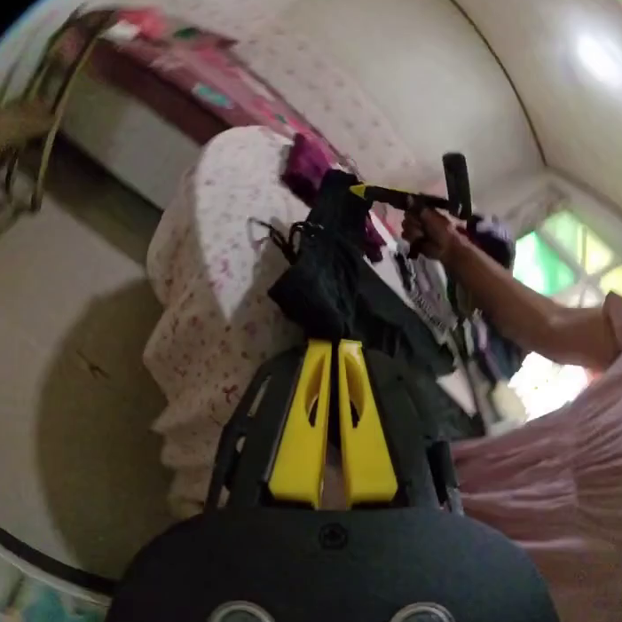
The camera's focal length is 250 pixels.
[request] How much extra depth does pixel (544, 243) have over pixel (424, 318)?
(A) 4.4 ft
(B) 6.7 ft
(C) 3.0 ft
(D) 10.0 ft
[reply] (C)
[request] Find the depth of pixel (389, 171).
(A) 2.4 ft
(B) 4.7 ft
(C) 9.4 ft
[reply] (C)
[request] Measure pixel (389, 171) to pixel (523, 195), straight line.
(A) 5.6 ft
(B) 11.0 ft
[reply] (A)
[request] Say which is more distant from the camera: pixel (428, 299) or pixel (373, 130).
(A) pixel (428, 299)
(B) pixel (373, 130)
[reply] (B)
